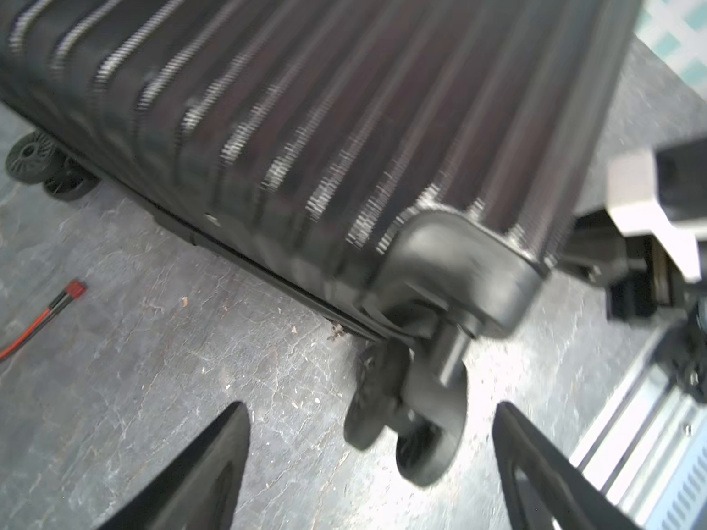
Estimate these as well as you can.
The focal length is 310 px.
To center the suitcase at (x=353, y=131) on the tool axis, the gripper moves 0.6 centimetres to the left and 7.0 centimetres up.
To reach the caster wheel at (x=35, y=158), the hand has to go left.
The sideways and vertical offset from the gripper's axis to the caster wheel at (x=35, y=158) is 30.0 centimetres to the left and 3.1 centimetres up.
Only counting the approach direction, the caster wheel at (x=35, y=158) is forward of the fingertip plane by 22.0 centimetres.
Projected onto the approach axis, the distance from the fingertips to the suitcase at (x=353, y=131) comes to 7.9 centimetres.
